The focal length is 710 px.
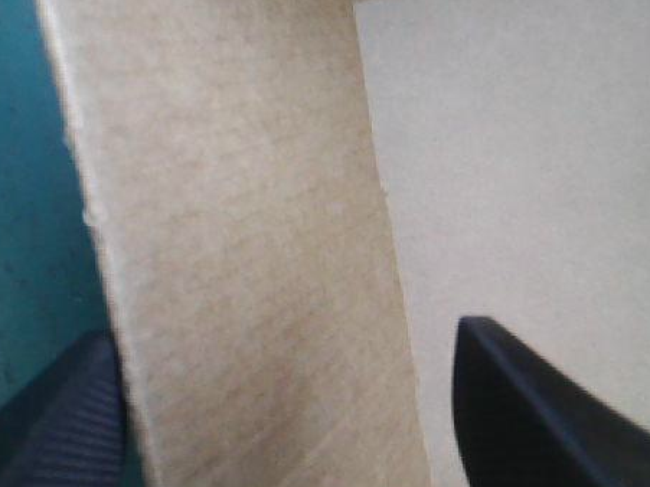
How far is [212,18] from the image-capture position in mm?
128

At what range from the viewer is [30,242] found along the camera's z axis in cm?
21.2

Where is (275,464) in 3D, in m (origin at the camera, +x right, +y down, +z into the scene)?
(-0.010, 0.043, 0.142)

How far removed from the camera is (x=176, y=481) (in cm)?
11.6

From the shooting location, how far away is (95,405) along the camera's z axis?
0.333 ft

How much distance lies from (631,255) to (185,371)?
0.17 metres

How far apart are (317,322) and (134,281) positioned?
0.195 feet

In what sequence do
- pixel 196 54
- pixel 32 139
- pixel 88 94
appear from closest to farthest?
pixel 88 94 → pixel 196 54 → pixel 32 139

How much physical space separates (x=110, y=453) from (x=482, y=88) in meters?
0.16

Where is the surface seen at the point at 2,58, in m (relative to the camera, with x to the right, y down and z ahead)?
(-0.095, -0.054, 0.202)

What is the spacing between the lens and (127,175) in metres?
0.11

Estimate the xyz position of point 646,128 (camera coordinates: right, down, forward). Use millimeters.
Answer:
(101, -37, 231)

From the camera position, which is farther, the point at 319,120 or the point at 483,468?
the point at 319,120

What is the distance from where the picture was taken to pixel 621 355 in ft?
0.80

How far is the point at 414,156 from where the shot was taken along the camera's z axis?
0.22 metres

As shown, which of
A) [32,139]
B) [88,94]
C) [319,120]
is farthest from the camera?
[32,139]

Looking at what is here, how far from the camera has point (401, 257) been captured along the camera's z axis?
8.96 inches

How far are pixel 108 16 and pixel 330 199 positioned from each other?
0.08 meters

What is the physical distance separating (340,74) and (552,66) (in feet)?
0.27

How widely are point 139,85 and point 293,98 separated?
1.98 inches

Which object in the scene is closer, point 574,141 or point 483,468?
point 483,468

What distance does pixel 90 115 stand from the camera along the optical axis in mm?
101

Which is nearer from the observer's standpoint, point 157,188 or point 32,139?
point 157,188
